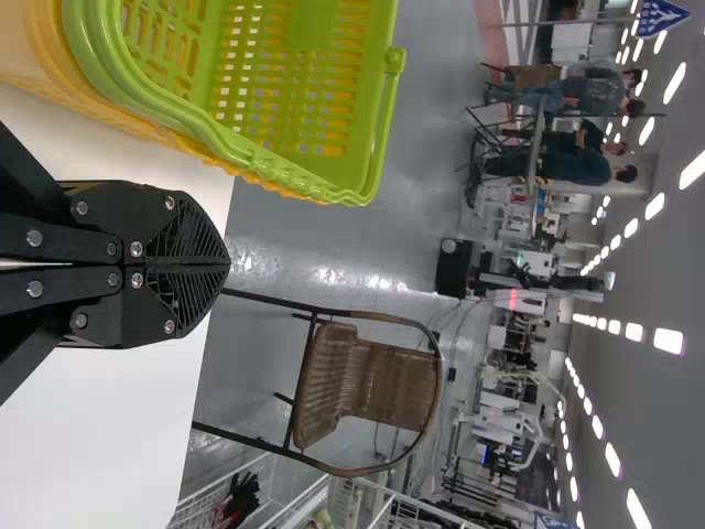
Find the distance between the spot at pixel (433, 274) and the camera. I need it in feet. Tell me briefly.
That's 14.1 feet.
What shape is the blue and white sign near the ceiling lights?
Diamond-like
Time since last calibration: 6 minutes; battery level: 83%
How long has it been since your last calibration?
It has been 6 minutes since the last calibration.
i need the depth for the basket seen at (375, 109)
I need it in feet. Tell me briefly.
The camera is 1.2 feet from the basket seen at (375, 109).
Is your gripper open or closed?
Closed
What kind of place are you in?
You are in a large indoor workspace or lab with a shiny grey floor and rows of ceiling lights.
